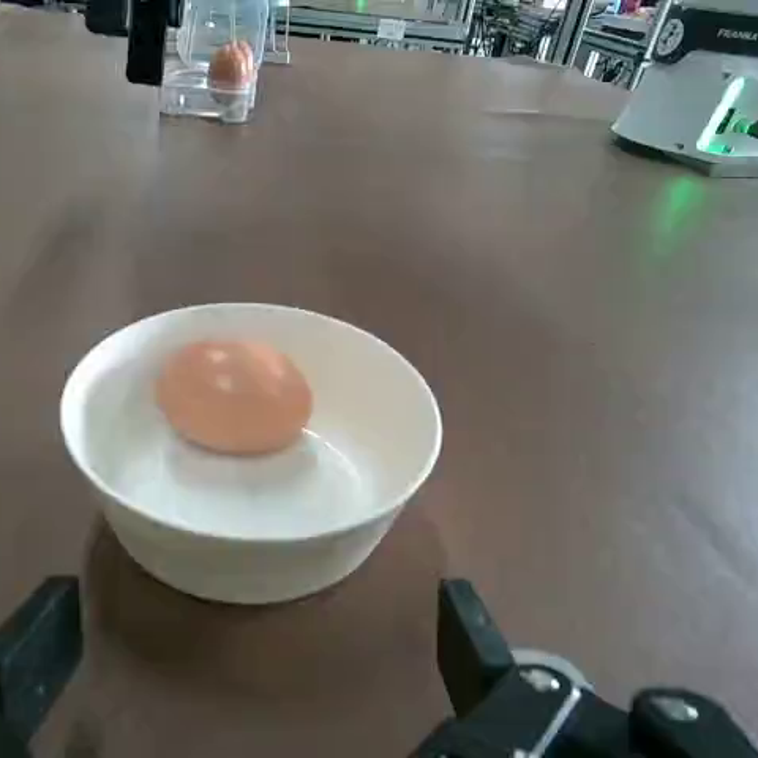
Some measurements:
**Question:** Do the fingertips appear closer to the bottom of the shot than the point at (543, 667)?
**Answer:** No.

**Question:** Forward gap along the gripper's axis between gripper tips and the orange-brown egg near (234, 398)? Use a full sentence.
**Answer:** In the gripper's forward direction, the gap from the tips to the orange-brown egg near (234, 398) measures 57 mm.

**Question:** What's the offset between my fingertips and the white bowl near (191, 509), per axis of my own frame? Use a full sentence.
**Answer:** The move that takes the tool tip to the white bowl near (191, 509), in its own frame, is 27 mm to the left, 4 mm up and 47 mm forward.

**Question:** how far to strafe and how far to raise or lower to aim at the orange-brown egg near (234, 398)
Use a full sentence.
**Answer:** The alignment correction needed for the orange-brown egg near (234, 398) in the gripper's own frame is 13 mm to the left and 40 mm up.

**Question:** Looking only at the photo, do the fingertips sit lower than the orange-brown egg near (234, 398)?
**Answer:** Yes.

